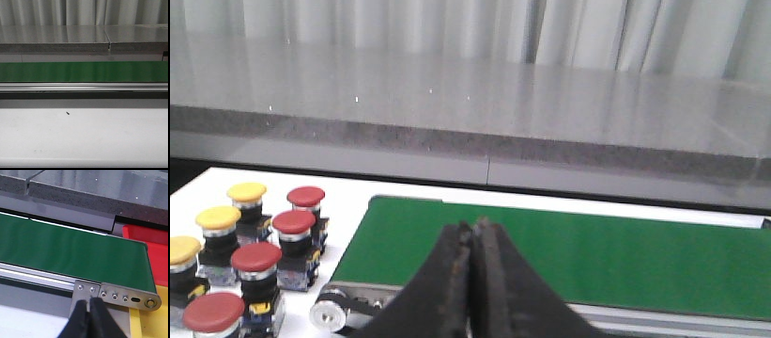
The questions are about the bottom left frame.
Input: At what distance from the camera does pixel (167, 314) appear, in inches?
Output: Approx. 15.7 inches
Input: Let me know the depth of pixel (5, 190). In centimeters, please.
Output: Approx. 61.6 centimeters
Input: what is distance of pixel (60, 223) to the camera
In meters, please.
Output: Approx. 0.657 meters
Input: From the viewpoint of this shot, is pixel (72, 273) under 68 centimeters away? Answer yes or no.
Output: Yes
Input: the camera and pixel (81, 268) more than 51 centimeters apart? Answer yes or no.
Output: No
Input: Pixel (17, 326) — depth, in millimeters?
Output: Approx. 332 millimeters
